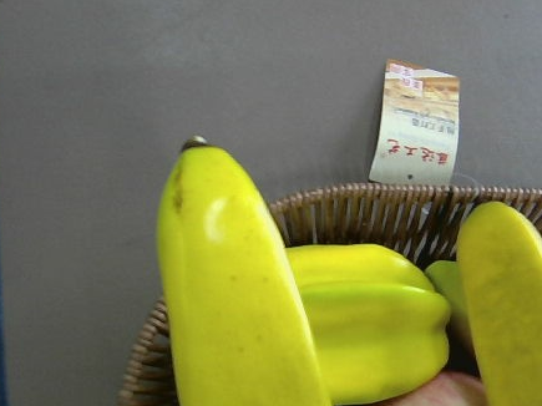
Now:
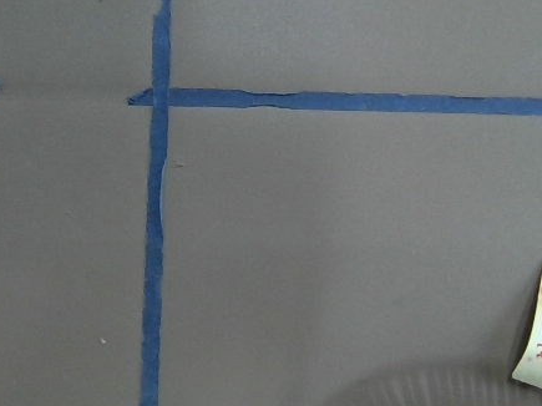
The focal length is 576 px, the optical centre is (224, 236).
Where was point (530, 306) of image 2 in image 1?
[378, 109]
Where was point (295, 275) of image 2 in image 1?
[135, 100]
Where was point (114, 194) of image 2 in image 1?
out of view
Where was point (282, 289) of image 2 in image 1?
[122, 115]
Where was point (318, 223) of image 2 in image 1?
[153, 47]
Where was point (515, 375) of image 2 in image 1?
[372, 176]
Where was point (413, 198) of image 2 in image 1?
[247, 16]
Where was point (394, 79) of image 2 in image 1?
out of view
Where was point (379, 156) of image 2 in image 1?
out of view
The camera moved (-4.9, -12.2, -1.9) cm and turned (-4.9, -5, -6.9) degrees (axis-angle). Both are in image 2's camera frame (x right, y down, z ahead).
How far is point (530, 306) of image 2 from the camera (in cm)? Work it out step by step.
Same point in image 1: (378, 109)
Lens distortion: small
With the camera's turn undone = (378, 109) rotated by (4.9, 5, 6.9) degrees = (455, 76)
Disparity in y = 76 − 306 = -230 px
Pixels from centre = 76 − 236 = -160 px
Depth = (focal length × move down − pixels from centre × move ahead) / disparity = (576 × (-12.2) − (-160) × (-1.9)) / (-230) = (-7027.2 − 304) / (-230) = -7331.2 / (-230) = 31.9 cm
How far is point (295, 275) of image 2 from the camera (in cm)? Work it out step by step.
Same point in image 1: (135, 100)
Lens distortion: small
With the camera's turn undone = (135, 100) rotated by (4.9, 5, 6.9) degrees = (204, 41)
Disparity in y = 41 − 275 = -234 px
Pixels from centre = 41 − 236 = -195 px
Depth = (focal length × move down − pixels from centre × move ahead) / disparity = (576 × (-12.2) − (-195) × (-1.9)) / (-234) = (-7027.2 − 370.5) / (-234) = -7397.7 / (-234) = 31.6 cm
